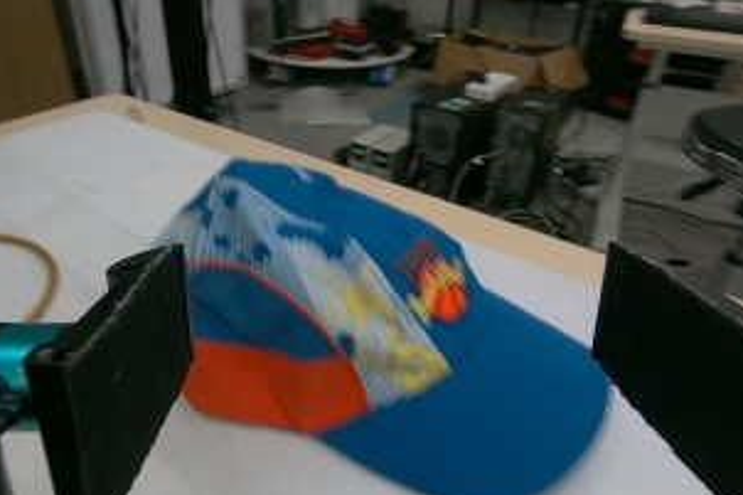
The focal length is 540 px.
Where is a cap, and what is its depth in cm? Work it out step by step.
Location: (365, 350)
Edge pixels: (338, 448), (421, 219)
Size in the image = sqrt((421 - 338)^2 + (448 - 219)^2) = 244 px
True size: about 12.3 cm
Depth = focal length * true size / size in the image = 540 * 12.3 / 244 = 27.2 cm
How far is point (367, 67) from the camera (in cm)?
305.2
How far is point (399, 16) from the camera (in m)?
3.15
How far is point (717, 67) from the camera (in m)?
2.14
